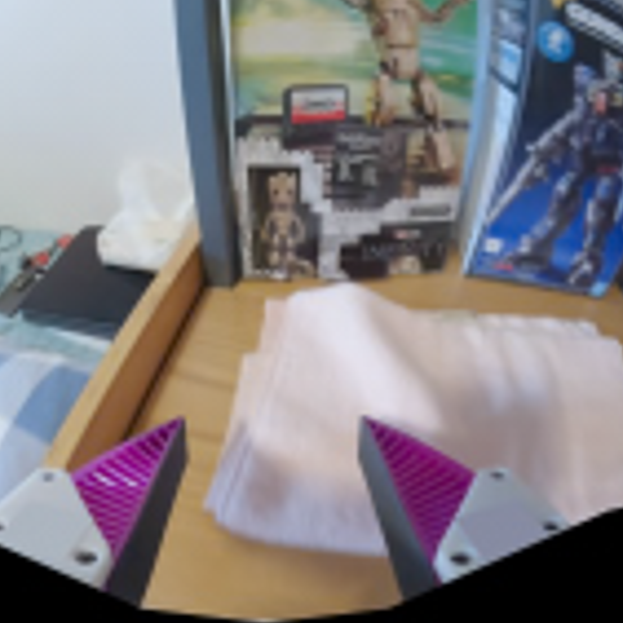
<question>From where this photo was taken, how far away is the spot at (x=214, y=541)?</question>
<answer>around 19.4 cm</answer>
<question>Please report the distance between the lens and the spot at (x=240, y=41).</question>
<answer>around 21.7 cm</answer>
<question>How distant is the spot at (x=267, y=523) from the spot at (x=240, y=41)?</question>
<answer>around 30.9 cm</answer>
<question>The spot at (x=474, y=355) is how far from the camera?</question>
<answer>around 28.4 cm</answer>
